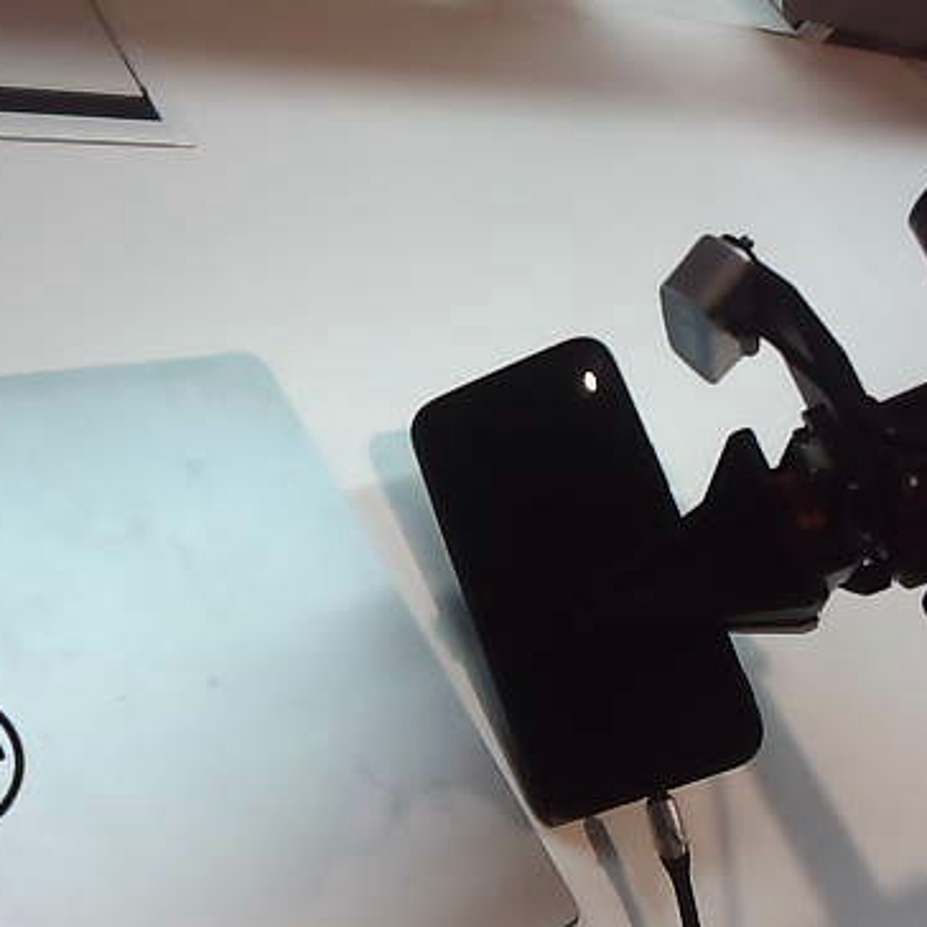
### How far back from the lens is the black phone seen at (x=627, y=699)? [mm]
I'd estimate 390 millimeters.

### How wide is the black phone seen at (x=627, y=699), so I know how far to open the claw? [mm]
72 millimeters, roughly.

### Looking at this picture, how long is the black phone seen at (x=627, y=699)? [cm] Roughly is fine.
It's 16 centimeters long.

